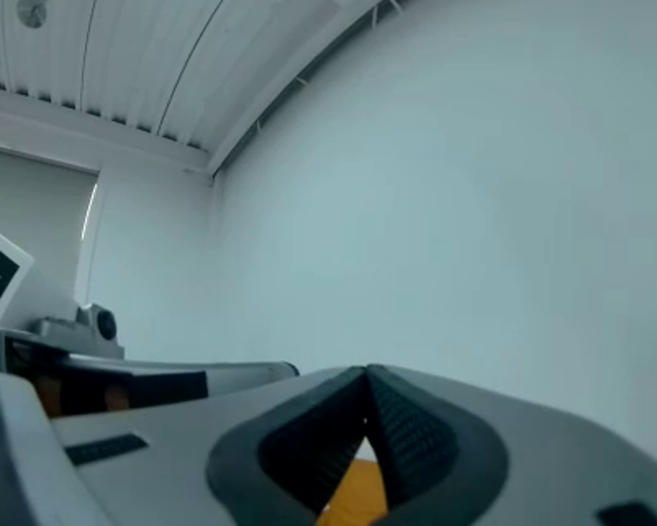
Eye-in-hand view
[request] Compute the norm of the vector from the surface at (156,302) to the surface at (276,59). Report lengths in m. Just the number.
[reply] 1.775
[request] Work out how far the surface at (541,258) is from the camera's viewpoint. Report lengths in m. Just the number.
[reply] 0.447
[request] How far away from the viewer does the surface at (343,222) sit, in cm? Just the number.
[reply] 94.0
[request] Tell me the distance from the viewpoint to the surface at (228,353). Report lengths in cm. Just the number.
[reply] 158.0
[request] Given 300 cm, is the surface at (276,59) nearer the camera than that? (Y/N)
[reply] Y
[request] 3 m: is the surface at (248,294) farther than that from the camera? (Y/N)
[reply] N
